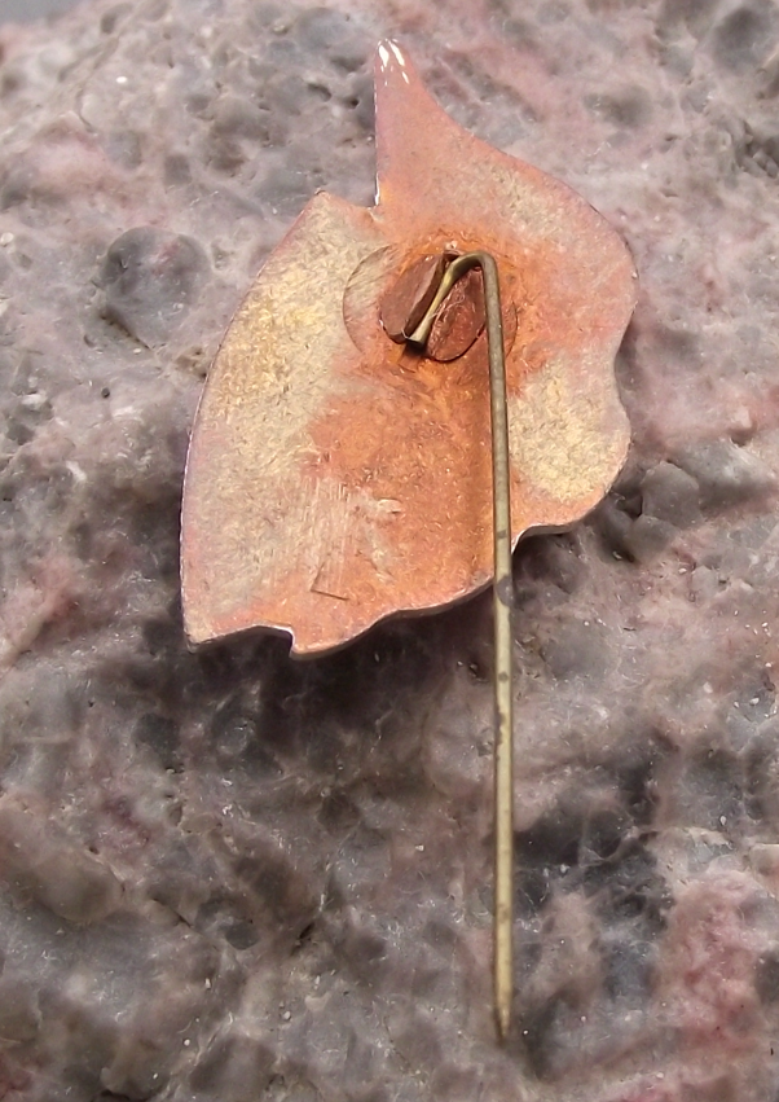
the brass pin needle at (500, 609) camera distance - 0.077 meters
